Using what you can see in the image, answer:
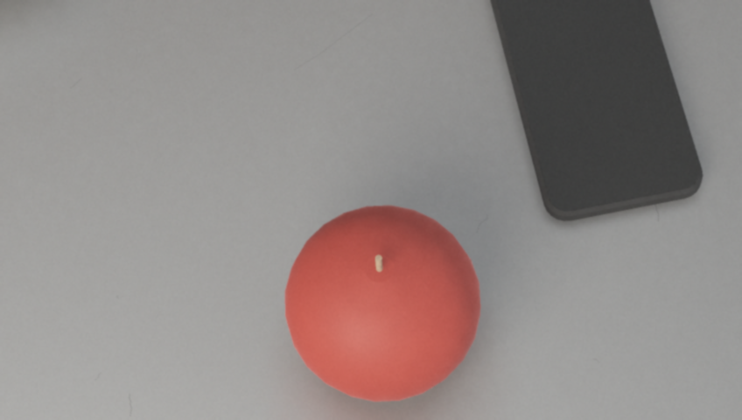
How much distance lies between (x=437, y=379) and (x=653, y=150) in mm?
150

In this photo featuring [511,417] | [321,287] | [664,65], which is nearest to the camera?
[321,287]

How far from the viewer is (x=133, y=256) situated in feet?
2.370

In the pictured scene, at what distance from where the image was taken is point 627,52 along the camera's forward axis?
0.744m

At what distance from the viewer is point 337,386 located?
0.658m

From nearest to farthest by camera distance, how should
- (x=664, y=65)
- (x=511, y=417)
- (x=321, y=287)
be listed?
1. (x=321, y=287)
2. (x=511, y=417)
3. (x=664, y=65)

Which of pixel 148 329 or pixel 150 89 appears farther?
pixel 150 89

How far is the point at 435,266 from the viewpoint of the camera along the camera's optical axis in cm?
64.2

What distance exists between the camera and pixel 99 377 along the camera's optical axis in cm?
70.0

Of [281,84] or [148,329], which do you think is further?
[281,84]

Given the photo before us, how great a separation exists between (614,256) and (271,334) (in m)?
0.149

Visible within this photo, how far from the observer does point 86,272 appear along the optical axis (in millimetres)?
720

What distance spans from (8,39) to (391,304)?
249 mm

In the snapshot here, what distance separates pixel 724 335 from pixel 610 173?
84 millimetres

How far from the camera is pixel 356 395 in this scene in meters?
0.659

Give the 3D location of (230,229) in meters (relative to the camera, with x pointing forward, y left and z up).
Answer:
(0.726, 0.061, -0.009)

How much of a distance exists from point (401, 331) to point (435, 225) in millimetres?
49

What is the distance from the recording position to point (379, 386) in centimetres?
64.7

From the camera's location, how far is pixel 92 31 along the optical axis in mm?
770

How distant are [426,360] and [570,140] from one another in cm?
13.9

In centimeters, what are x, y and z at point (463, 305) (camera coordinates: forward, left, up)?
(64.7, -3.6, -3.7)

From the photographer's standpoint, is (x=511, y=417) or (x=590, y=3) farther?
(x=590, y=3)

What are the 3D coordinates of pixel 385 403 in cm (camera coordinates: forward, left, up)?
(69.0, -0.6, -8.0)
